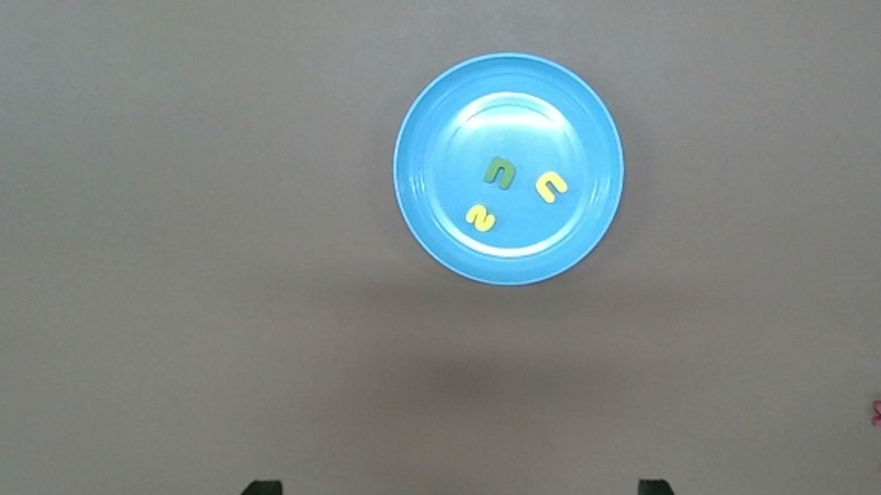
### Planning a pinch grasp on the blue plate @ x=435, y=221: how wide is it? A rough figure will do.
Something like 20cm.

